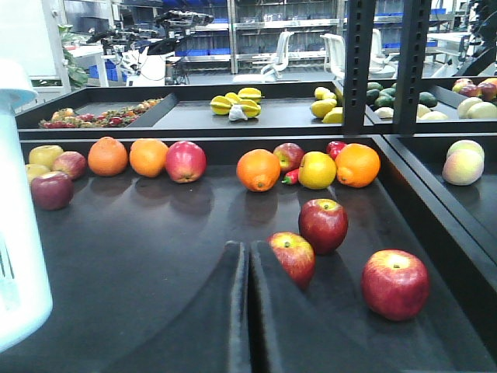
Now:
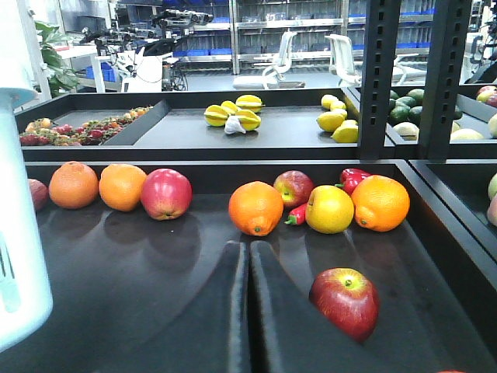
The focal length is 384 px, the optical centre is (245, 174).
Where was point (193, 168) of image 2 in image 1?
[206, 143]
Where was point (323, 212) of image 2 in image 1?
[311, 171]
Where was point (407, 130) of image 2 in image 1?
[386, 113]
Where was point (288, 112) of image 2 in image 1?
[285, 103]
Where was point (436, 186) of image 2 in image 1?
[403, 152]
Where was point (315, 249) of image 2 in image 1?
[305, 200]
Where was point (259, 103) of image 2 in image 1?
[259, 95]
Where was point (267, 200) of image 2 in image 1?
[268, 162]
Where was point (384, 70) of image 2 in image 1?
[361, 60]
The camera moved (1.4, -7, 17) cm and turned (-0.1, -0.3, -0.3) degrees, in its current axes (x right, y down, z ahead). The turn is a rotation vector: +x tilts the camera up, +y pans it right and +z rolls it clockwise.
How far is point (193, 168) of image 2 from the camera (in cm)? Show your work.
Same point in image 1: (206, 143)
Lens distortion: small
Without the rotation = (206, 143) rotated by (0.1, 0.3, 0.3) degrees = (208, 142)
Parallax in y = 142 - 168 = -26 px
Pixels from centre = 142 - 174 = -32 px
Depth = (focal length · move down - pixels from centre · move ahead) / parallax = (384 · (-7) - (-32) · 17) / (-26) = (-2688 - (-544)) / (-26) = -2144 / (-26) = 82.5 cm
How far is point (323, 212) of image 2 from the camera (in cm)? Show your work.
Same point in image 1: (311, 171)
Lens distortion: small
Without the rotation = (311, 171) rotated by (0.1, 0.3, 0.3) degrees = (313, 171)
Parallax in y = 171 - 212 = -41 px
Pixels from centre = 171 - 174 = -3 px
Depth = (focal length · move down - pixels from centre · move ahead) / parallax = (384 · (-7) - (-3) · 17) / (-41) = (-2688 - (-51)) / (-41) = -2637 / (-41) = 64.3 cm
